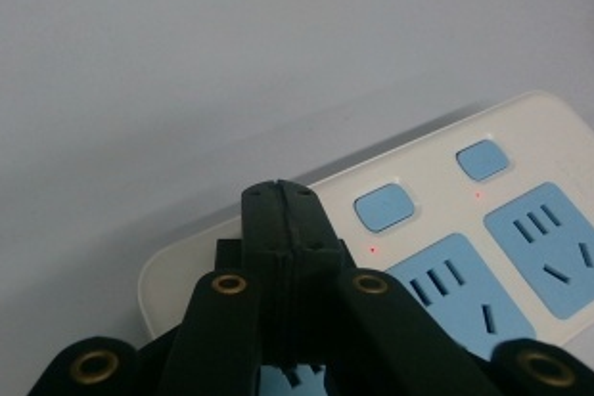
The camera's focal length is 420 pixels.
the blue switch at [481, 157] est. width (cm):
1.1
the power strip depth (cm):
12.5
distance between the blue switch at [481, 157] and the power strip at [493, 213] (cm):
2.0
